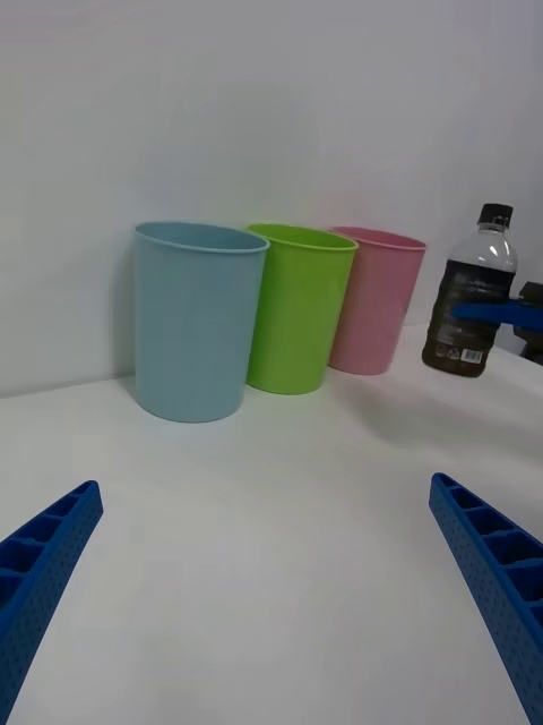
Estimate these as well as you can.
Query: Give the range difference of the spot at <510, 36> relative to the spot at <125, 120>. Give it in centimeters. Format: JSON
Result: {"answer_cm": 30.3}
Query: How far is the spot at <318, 86> from me, looking through this camera (centimeters)? Format: JSON
Result: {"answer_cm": 60.0}
Query: Do you think the spot at <381, 116> or the spot at <127, 181> is closer to the camera? Format: JSON
Result: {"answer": "spot at <127, 181>"}
